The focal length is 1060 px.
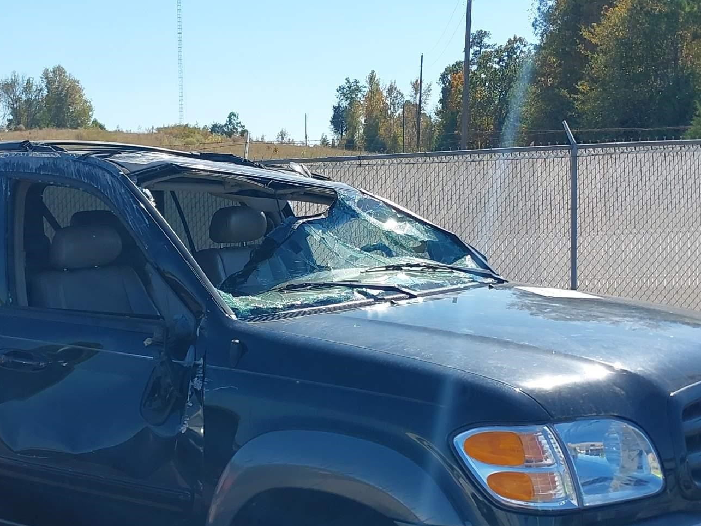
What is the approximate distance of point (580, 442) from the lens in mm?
2959

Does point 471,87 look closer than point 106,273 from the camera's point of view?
No

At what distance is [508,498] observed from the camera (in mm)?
2887

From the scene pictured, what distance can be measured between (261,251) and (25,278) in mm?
981

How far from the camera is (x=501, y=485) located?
290 cm

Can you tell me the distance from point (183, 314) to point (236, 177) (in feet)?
3.18

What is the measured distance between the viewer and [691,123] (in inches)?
1620

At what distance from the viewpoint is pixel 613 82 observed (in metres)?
48.2

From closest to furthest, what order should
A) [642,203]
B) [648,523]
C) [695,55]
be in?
1. [648,523]
2. [642,203]
3. [695,55]

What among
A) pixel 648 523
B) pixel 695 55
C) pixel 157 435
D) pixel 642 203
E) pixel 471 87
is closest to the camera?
pixel 648 523

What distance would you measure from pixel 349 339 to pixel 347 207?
1.50 m

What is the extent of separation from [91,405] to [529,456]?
1.69 metres

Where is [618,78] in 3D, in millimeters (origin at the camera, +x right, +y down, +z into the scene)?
(11926, -8185, 48050)

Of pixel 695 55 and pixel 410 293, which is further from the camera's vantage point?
pixel 695 55

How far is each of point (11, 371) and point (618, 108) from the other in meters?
46.1

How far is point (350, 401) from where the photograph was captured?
124 inches

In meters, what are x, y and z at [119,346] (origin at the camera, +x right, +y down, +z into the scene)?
(-0.83, 0.30, 3.76)

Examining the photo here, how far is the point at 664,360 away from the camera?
3.33 m

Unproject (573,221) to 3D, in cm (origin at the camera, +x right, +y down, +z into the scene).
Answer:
(197, -36, 950)

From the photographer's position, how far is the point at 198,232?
4670 millimetres

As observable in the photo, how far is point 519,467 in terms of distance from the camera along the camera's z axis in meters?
2.90

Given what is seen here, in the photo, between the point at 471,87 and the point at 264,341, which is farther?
the point at 471,87

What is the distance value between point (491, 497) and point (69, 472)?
1.74 metres
